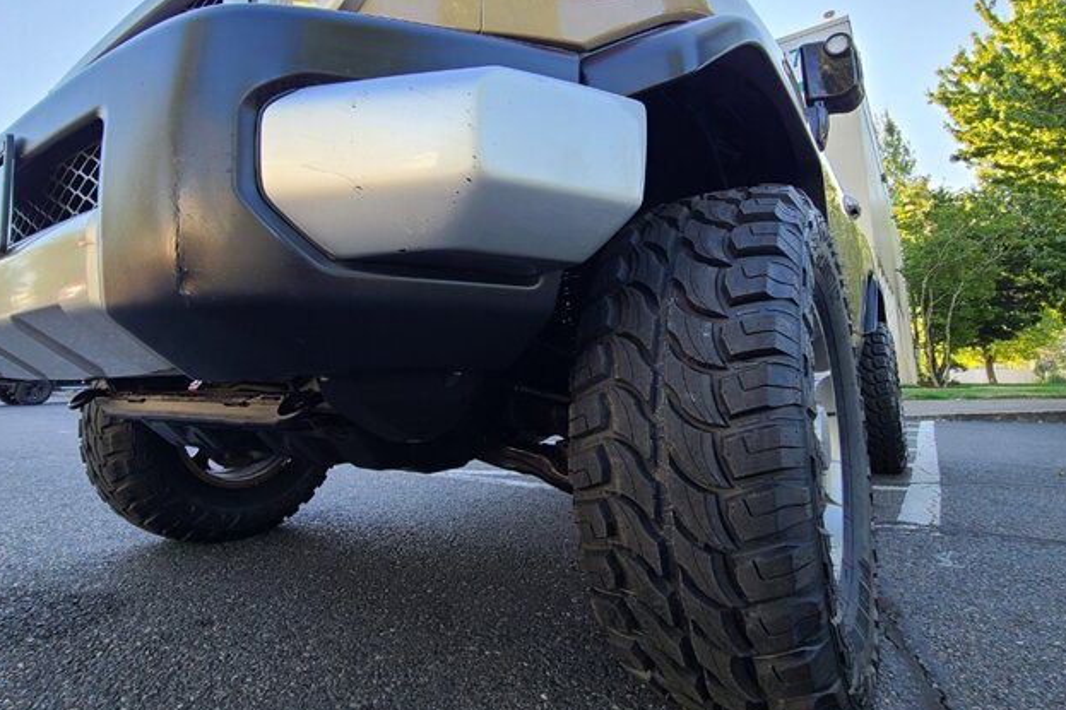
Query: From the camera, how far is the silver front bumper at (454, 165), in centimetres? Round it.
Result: roughly 82 cm
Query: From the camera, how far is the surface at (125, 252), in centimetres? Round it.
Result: roughly 91 cm
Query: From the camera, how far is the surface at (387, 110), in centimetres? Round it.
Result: roughly 85 cm
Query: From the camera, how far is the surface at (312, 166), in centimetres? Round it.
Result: roughly 85 cm
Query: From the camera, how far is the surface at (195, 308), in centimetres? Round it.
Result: roughly 88 cm
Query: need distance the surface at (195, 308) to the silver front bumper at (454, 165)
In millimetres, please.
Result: roughly 296 mm
